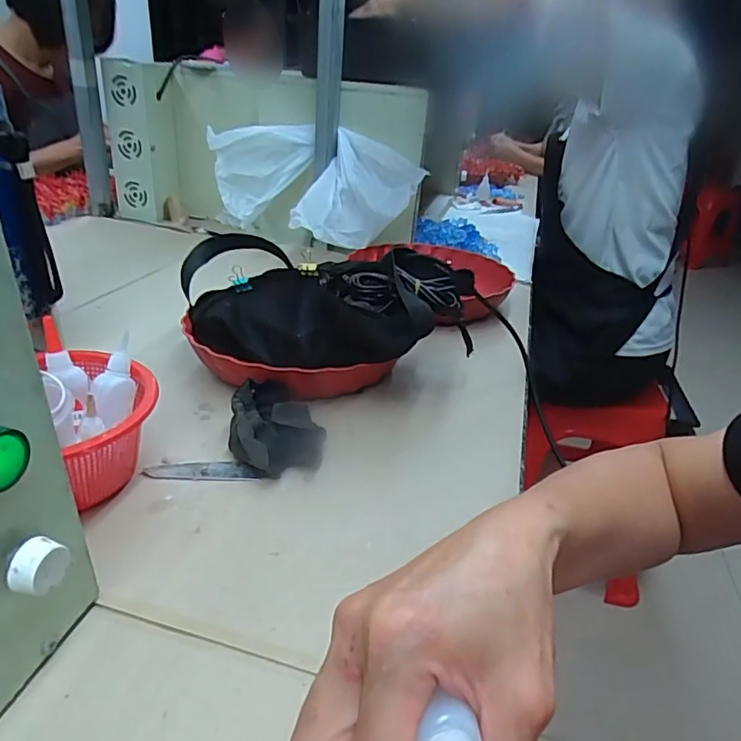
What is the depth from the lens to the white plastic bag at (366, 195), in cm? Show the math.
Opposite edges: (387, 145), (329, 244)
Physical size parallel to the image plane: about 18.5 cm
Apparent size = sqrt((387 - 329)^2 + (244 - 145)^2) = 115 px
Focal length: about 550 px
Depth = focal length * physical size / apparent size = 550 * 18.5 / 115 = 88.5 cm
